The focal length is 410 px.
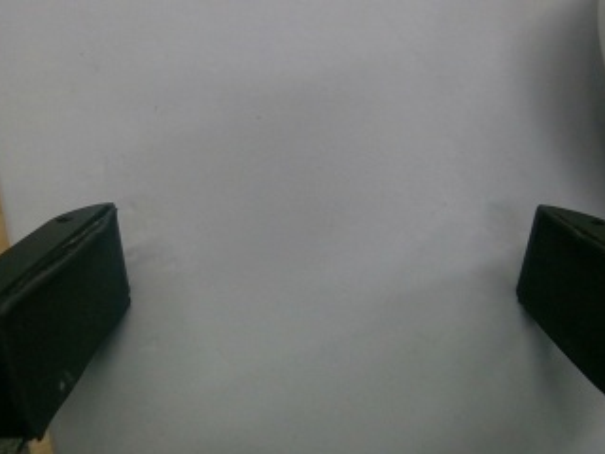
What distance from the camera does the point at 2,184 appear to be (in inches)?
5.05

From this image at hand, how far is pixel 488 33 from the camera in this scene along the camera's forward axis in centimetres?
15.5

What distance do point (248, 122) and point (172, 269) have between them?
5.5cm

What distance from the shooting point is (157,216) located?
12.6 cm

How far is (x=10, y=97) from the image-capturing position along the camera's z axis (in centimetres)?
13.9

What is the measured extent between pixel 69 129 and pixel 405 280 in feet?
0.392

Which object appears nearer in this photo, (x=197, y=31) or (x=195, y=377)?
(x=195, y=377)

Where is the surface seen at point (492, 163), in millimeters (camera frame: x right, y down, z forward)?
(62, -21, 135)

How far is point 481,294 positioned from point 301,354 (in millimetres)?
55

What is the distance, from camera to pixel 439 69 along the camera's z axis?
0.149 meters

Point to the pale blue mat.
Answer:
[293, 142]

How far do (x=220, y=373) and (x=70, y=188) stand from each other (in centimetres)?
7.5

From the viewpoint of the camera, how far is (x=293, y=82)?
145 mm

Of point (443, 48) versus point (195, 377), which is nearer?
point (195, 377)

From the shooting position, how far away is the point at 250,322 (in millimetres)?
116

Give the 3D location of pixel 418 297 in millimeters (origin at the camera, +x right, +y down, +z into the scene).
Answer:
(34, 20, 119)

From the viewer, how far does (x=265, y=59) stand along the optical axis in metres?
0.149
